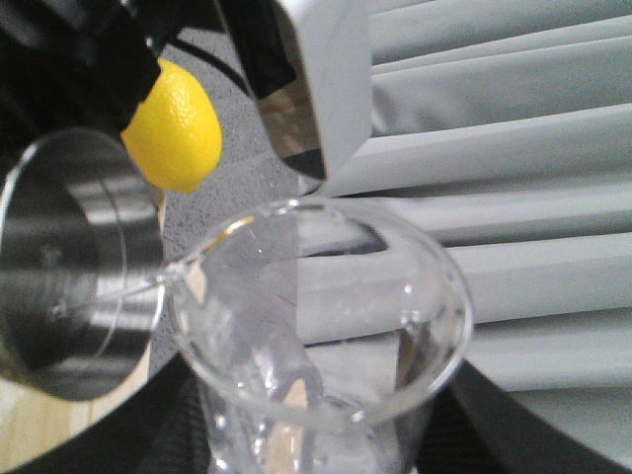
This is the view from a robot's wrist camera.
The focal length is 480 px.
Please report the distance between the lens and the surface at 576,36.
64.1 cm
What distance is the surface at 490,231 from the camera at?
60.6 cm
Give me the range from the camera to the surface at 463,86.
68.1 cm
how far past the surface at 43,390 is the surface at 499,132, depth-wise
50.5 cm
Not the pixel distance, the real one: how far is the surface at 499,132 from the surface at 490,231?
12.6 cm
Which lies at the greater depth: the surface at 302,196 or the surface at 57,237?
the surface at 302,196
